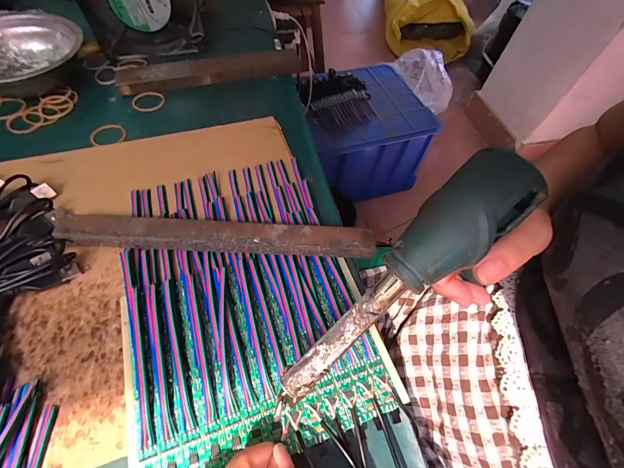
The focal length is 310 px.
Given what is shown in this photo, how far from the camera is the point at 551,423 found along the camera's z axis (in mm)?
214

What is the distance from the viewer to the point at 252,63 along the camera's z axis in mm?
358

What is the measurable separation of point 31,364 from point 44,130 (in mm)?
236

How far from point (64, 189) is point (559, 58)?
1606 mm

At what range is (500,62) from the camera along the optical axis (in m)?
1.316

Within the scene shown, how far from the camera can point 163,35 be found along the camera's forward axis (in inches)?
14.58

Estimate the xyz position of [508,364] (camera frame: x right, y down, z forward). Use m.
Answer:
(0.159, 0.105, 0.246)

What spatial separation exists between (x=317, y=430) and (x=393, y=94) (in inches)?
44.97

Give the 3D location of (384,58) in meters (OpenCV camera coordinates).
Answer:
(0.519, -1.257, 2.183)

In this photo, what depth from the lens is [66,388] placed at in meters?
0.188

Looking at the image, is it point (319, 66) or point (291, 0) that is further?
point (319, 66)

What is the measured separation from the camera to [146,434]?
0.583 feet

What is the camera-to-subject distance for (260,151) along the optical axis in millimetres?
301

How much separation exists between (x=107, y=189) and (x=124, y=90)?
0.139 meters

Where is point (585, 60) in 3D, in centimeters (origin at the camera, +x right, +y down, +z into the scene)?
(102.4, -65.0, 114.4)

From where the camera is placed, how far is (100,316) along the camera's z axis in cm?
21.2

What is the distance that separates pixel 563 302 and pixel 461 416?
0.451 ft

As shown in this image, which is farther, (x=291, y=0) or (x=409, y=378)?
(x=291, y=0)

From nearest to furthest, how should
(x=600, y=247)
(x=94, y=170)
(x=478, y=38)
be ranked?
(x=600, y=247)
(x=94, y=170)
(x=478, y=38)

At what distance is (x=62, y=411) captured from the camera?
0.182 m

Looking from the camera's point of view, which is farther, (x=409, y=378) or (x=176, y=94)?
(x=176, y=94)

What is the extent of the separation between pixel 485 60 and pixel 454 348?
1.812 m

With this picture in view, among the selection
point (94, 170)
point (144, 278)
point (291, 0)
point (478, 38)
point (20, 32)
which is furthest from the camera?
point (478, 38)
